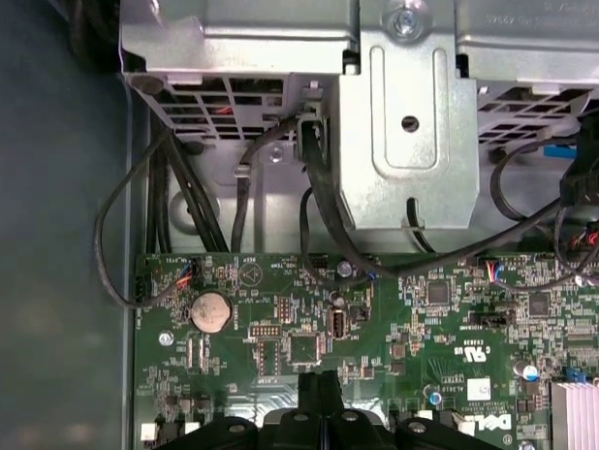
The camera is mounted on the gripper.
the motherboard at 423,321 distance from viewpoint (millimeters) = 212
depth at the bare metal drive cage at 402,136 (millimeters) = 131
depth reading for the point at 222,239 (millimeters) = 218
depth to the point at 330,300 (millimeters) = 208
the point at 408,186 camera depth (millimeters) = 130
the point at 69,421 distance from lens (millimeters) = 141
the point at 4,148 camera distance (millimeters) = 109
